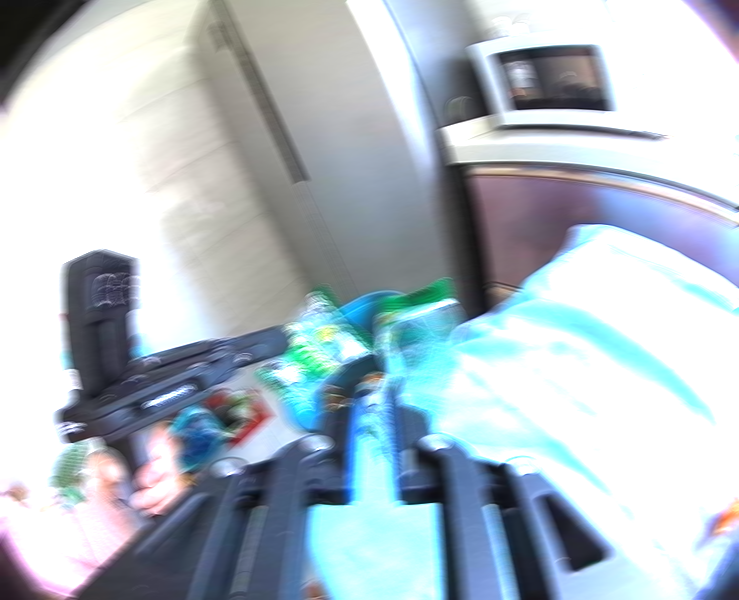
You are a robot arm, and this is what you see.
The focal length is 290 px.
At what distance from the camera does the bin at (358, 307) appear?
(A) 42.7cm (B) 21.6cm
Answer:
A
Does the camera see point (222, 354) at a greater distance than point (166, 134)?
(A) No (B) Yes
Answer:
A
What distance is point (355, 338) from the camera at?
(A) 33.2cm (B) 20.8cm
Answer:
B
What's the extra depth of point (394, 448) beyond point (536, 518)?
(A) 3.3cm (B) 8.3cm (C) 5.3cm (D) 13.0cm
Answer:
A
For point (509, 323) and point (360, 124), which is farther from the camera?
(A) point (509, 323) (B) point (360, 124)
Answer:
B
